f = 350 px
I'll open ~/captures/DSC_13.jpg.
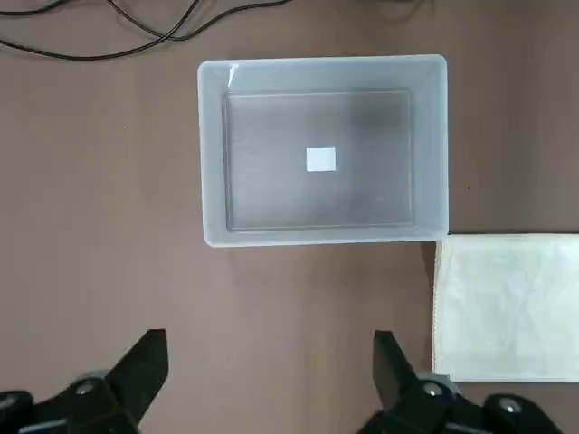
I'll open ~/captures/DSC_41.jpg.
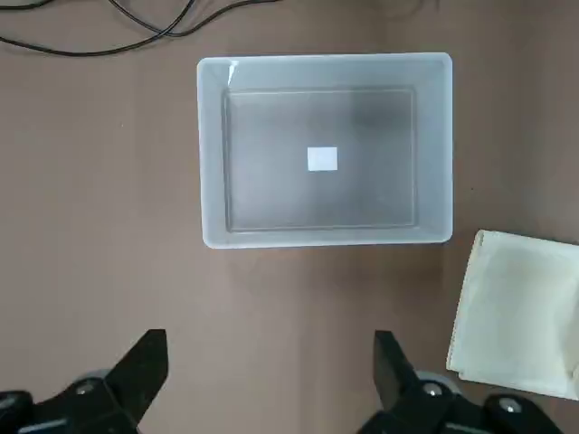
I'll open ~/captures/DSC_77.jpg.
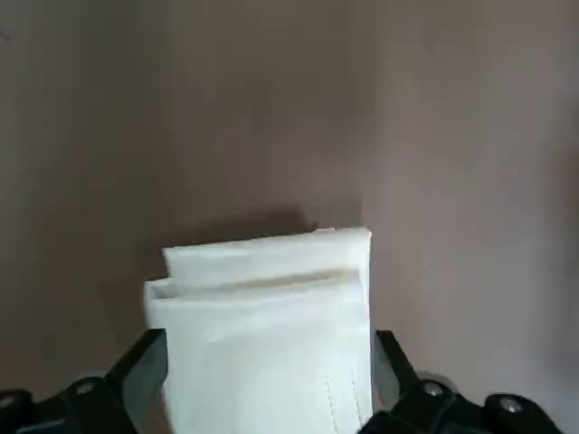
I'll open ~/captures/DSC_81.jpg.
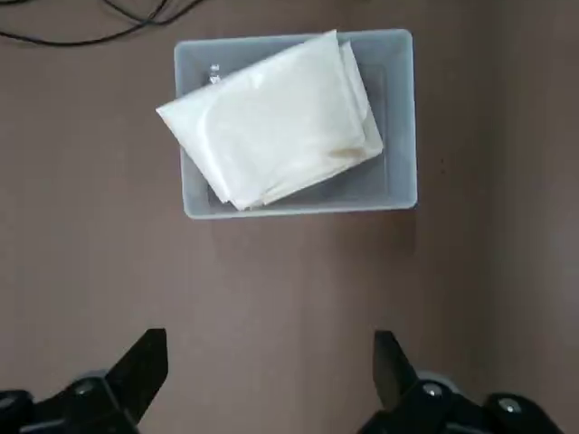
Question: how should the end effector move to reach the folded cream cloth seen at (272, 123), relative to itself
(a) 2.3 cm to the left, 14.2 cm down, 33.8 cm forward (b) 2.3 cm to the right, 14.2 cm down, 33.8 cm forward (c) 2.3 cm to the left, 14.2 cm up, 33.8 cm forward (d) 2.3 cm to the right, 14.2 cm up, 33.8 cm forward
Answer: c

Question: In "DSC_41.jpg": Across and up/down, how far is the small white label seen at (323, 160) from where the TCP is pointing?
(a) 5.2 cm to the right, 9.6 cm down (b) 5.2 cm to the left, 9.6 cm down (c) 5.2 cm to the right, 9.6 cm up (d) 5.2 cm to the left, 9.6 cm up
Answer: c

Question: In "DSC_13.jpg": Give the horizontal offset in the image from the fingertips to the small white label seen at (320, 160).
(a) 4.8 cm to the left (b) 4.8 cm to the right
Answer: b

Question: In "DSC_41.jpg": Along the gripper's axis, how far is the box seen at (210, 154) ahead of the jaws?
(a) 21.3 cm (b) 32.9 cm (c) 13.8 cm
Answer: b

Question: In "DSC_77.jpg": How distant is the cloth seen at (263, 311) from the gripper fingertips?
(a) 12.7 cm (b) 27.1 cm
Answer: a

